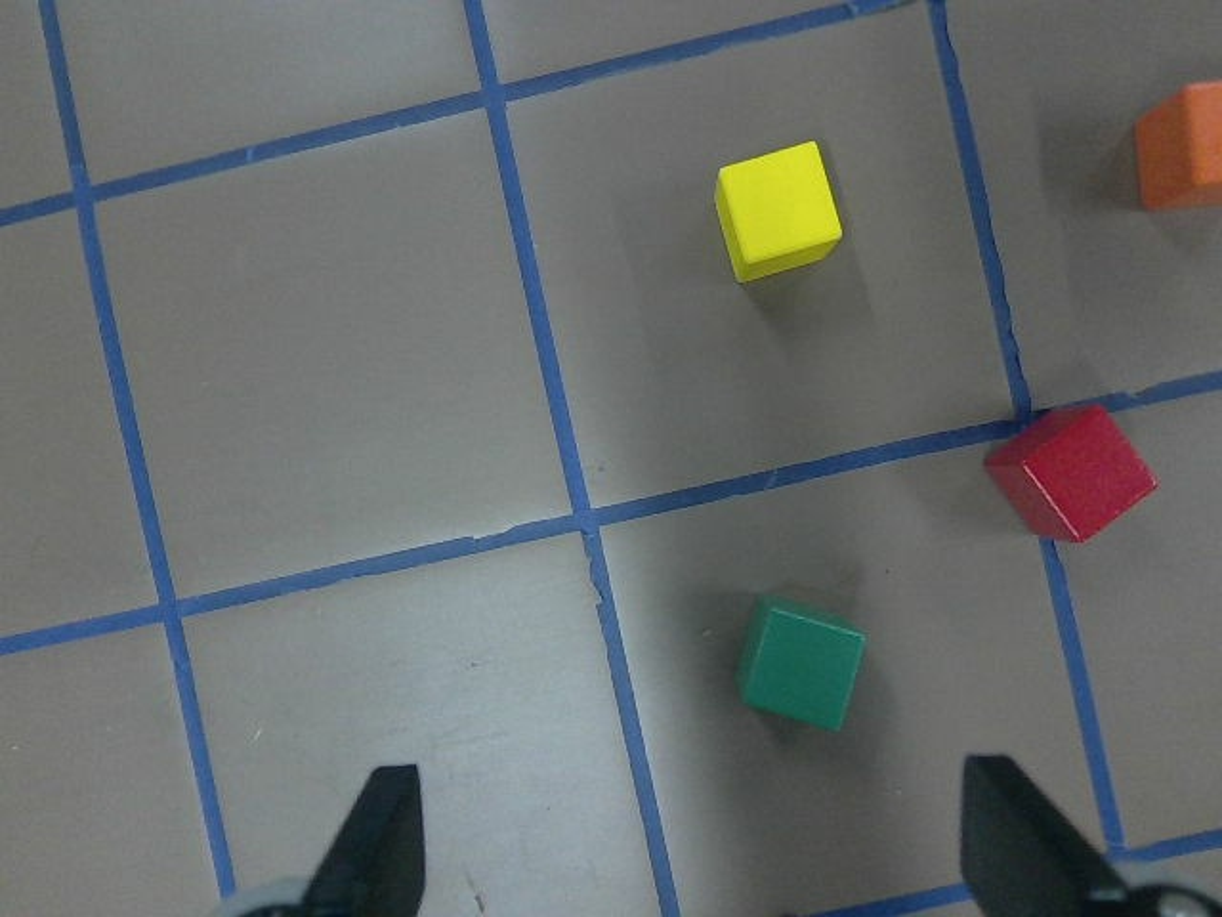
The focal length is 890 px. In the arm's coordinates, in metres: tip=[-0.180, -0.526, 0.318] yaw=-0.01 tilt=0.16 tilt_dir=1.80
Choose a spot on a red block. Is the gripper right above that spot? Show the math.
Red block: pixel (1072, 472)
Going straight down, the gripper lands at: (669, 594)
Offset right in the picture ≈ 0.193 m
Offset up in the picture ≈ 0.060 m
Picture right, in the arm's axes = (cos(yaw), sin(yaw)) = (cos(-0.01), sin(-0.01)) = (1.000, -0.010)
Picture up, in the arm's axes = (-sin(yaw), cos(yaw)) = (0.010, 1.000)
Move = offset right * picture right + offset up * picture up = 0.193 * (1.000, -0.010) + 0.060 * (0.010, 1.000) = (0.194, 0.058) m
Target = tip + move = (-0.180, -0.526) + (0.194, 0.058) = (0.014, -0.468) m
Length of the move = sqrt(0.194^2 + 0.058^2) = 0.202 m
Lined up (within 0.02 m)? 0.202 >= 0.02, so no
